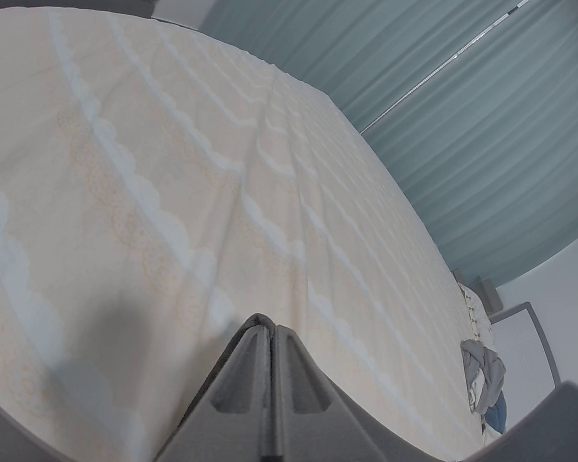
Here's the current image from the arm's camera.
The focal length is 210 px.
**Question:** i need the depth for point (x=328, y=244)
(Unit: inches) Digits only.
**Answer:** 8.9

**Question:** What's the depth of point (x=134, y=185) in this frame (inches)? Digits only.
**Answer:** 4.1

**Question:** Find the distance between point (x=134, y=185) and point (x=328, y=244). (Unit: inches) Digits only.
**Answer:** 7.3

**Question:** how far away is point (x=125, y=372) from the camera in this shot
(Unit: inches) Digits only.
**Answer:** 2.5

**Question:** Which object, point (x=336, y=278) or point (x=152, y=179), has more distance to the camera?
**Answer:** point (x=336, y=278)

**Question:** Which of point (x=107, y=51) and point (x=191, y=338) is at the front, depth-wise?
**Answer:** point (x=191, y=338)

**Question:** How far from point (x=336, y=278) is point (x=152, y=179) (inches)? Digits only.
**Answer:** 7.0

